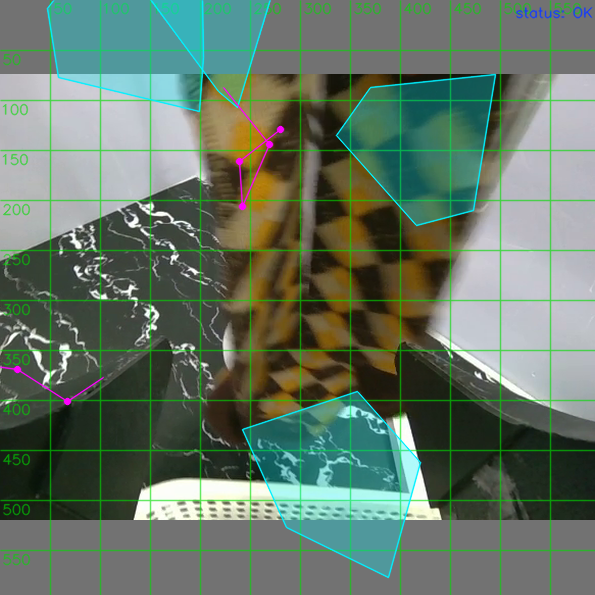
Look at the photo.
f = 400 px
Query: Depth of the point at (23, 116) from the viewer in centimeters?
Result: 44.8
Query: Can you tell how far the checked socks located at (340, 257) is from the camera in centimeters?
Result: 17.4
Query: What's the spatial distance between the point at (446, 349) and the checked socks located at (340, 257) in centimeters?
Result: 42.2
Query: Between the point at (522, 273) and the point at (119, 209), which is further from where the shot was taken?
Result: point at (119, 209)
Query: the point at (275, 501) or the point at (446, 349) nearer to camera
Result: point at (275, 501)
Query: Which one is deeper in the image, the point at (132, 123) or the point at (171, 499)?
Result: point at (132, 123)
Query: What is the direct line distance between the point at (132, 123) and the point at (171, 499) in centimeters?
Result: 50.1
